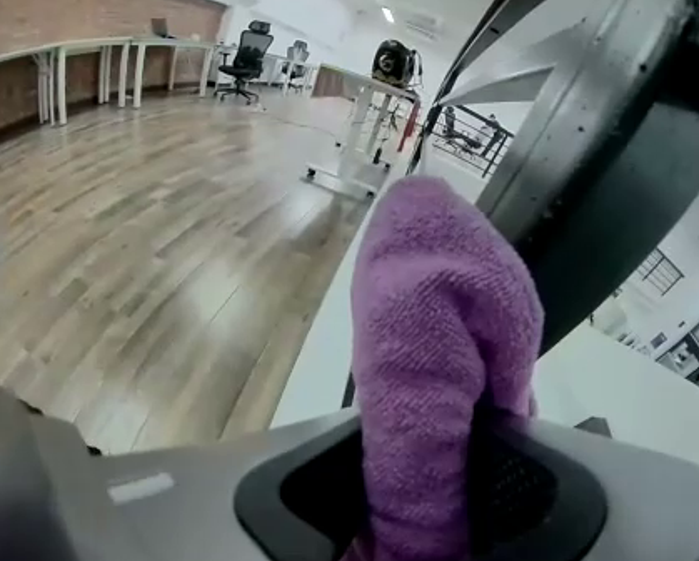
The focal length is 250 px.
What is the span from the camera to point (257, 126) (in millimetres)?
2506

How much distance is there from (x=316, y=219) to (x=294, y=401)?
1031 mm

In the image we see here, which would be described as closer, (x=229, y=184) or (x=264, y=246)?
(x=264, y=246)

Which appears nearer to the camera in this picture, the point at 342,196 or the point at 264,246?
the point at 264,246

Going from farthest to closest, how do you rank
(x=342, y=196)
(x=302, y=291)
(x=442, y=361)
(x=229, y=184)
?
(x=342, y=196), (x=229, y=184), (x=302, y=291), (x=442, y=361)

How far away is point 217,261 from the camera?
3.267ft

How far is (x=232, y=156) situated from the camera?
5.835 feet

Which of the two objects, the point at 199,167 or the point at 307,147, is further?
the point at 307,147

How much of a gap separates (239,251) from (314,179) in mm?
962

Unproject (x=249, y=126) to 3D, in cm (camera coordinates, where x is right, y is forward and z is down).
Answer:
(-110.9, 243.5, -157.8)

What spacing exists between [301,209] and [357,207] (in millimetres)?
393

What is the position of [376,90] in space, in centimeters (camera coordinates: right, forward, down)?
(10.7, 138.4, -119.8)

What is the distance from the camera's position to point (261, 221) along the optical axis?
126.6 cm

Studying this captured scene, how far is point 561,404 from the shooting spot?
1138mm

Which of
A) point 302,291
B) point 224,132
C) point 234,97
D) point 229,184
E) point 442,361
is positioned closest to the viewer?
point 442,361

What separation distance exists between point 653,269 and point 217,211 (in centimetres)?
727.5

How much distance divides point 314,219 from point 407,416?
1399 mm

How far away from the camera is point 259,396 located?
25.96 inches

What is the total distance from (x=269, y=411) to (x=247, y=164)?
5.482 ft

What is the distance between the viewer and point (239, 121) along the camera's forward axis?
2.51 metres

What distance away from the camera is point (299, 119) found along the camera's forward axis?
322.7cm

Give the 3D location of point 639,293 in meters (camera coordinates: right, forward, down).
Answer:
(6.457, 3.271, 0.261)

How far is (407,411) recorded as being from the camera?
0.224ft
